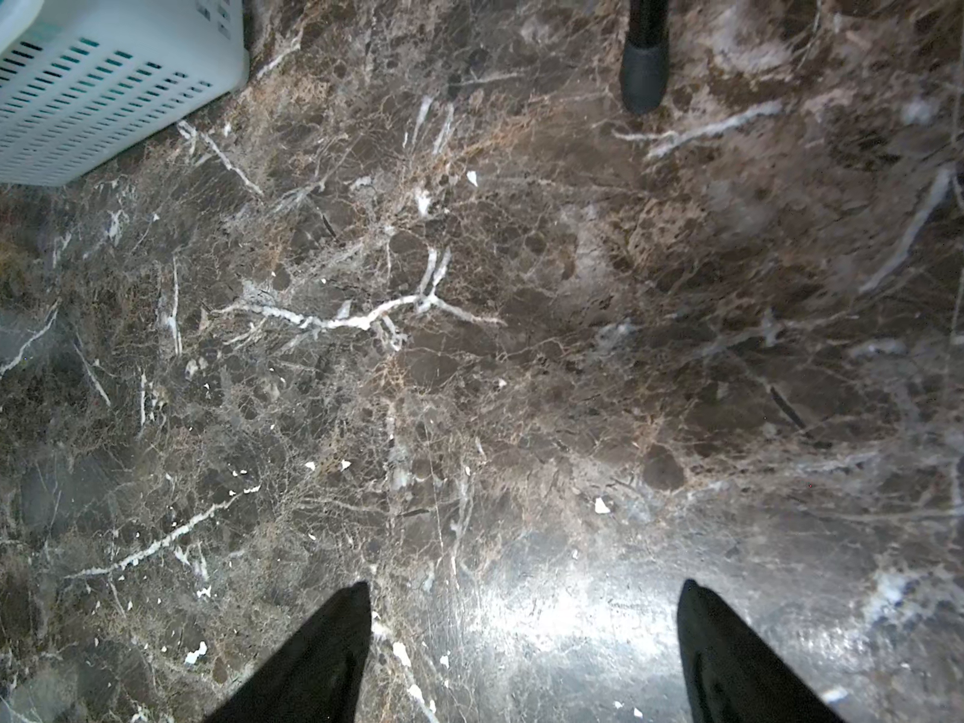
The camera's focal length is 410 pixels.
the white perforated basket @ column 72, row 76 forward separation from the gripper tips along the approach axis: 8.3 in.
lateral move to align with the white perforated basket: 10.1 in to the left.
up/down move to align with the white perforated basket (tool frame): 4.9 in up.
